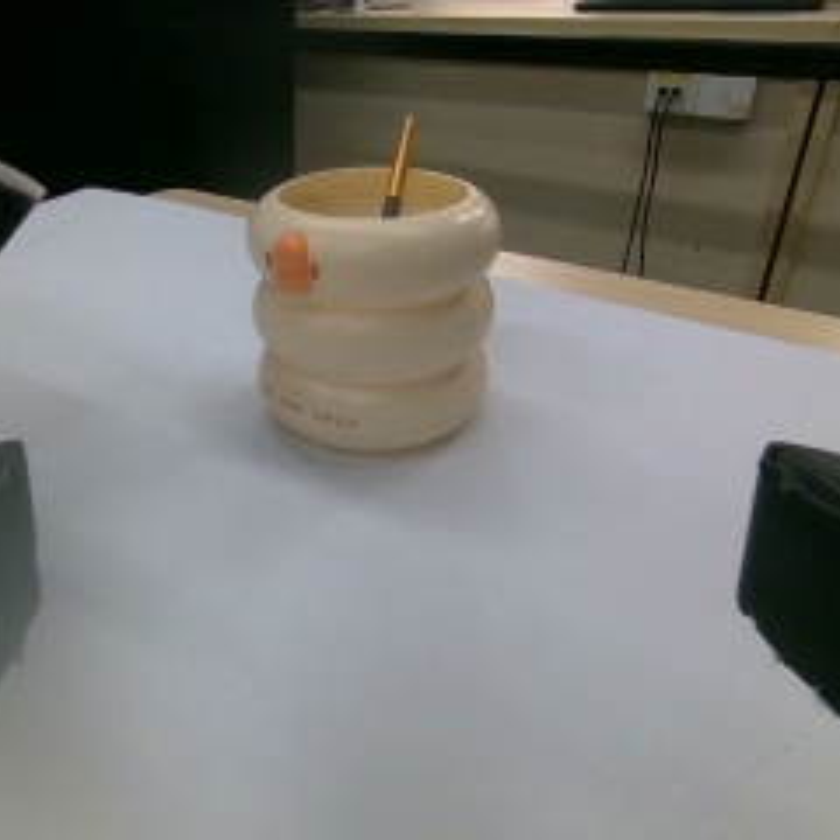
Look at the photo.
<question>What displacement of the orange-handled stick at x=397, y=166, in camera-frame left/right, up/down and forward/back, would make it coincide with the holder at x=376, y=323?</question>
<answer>0.5 inches left, 3.0 inches down and 1.8 inches back</answer>
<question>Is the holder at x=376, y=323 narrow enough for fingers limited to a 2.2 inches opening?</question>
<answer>no</answer>
